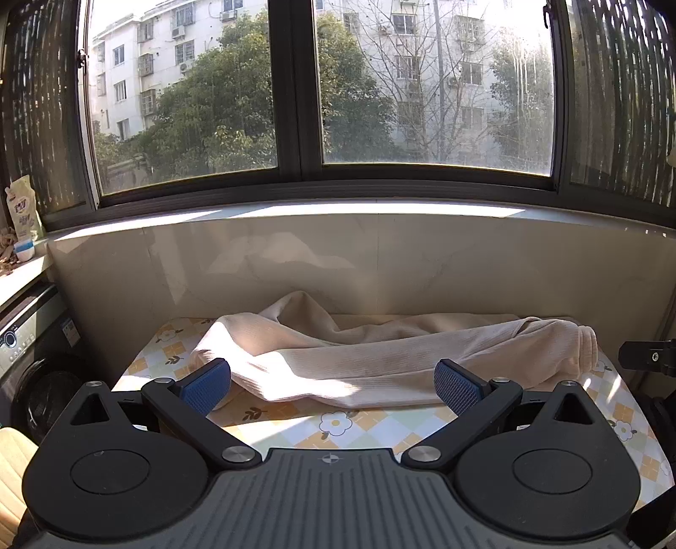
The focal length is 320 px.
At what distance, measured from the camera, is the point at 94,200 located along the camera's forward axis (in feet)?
2.47

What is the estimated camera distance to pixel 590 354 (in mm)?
437

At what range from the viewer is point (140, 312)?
796 mm

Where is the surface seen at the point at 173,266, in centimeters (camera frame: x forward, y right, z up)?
(71.2, -40.6, 4.9)

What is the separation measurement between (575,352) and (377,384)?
0.39 meters

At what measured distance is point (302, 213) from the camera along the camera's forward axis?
0.63 meters

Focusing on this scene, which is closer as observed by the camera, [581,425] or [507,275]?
[581,425]

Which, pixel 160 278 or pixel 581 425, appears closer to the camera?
pixel 581 425

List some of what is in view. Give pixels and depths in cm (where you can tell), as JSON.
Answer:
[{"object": "front-loading washing machine", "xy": [34, 363]}, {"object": "cream ribbed knit pants", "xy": [380, 359], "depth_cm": 62.1}, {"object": "dark-framed window", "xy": [292, 106]}, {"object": "pale marble-look wall panel", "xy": [423, 262], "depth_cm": 65.6}]

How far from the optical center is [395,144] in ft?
2.36

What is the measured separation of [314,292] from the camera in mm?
713

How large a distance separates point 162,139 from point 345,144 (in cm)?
52.5

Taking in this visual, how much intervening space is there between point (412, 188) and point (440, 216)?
0.385 feet

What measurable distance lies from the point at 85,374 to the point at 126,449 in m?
1.22

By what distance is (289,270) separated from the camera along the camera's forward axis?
2.271ft

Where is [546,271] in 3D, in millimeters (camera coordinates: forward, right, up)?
(635, 499, 34)

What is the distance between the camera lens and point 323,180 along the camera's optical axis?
735 mm

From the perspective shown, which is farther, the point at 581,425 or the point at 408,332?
the point at 408,332
